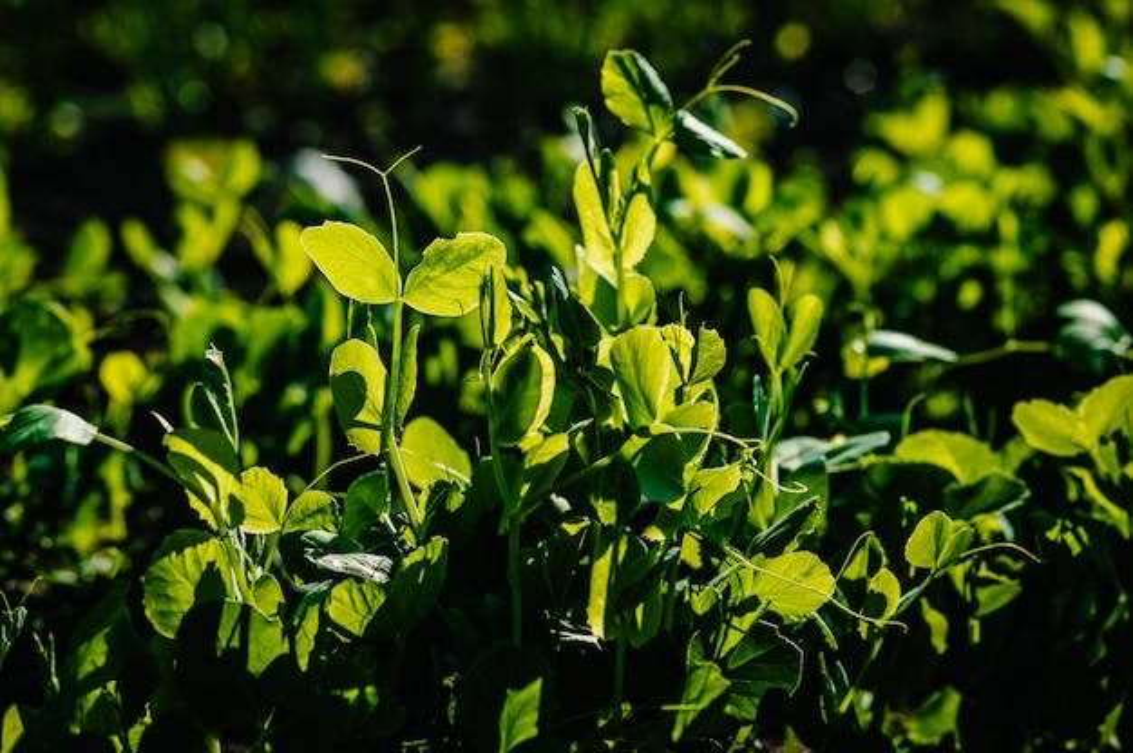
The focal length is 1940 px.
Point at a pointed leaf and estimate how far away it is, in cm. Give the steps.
Pixel: (594, 219)
Opposite edges: (583, 162), (605, 274)
Size in the image = sqrt((605 - 583)^2 + (274 - 162)^2) = 114 px
Actual size: about 4.6 cm
Distance from the camera = focal length * actual size / size in the image = 1940 * 4.6 / 114 = 78.3 cm
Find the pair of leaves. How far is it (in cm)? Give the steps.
Pixel: (384, 279)
Opposite edges: (308, 254), (484, 277)
Size in the image = sqrt((484 - 308)^2 + (277 - 254)^2) = 177 px
Actual size: about 6.6 cm
Distance from the camera = focal length * actual size / size in the image = 1940 * 6.6 / 177 = 72.3 cm
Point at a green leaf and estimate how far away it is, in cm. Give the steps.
Pixel: (359, 393)
Opposite edges: (352, 339), (366, 451)
Size in the image = sqrt((366 - 352)^2 + (451 - 339)^2) = 113 px
Actual size: about 4.2 cm
Distance from the camera = focal length * actual size / size in the image = 1940 * 4.2 / 113 = 72.1 cm
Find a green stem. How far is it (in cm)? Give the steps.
Pixel: (140, 457)
Opposite edges: (95, 433), (183, 482)
Size in the image = sqrt((183 - 95)^2 + (482 - 433)^2) = 101 px
Actual size: about 3.7 cm
Distance from the camera = focal length * actual size / size in the image = 1940 * 3.7 / 101 = 71.1 cm
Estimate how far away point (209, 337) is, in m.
0.960
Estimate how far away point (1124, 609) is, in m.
0.879
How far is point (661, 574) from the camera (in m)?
0.723
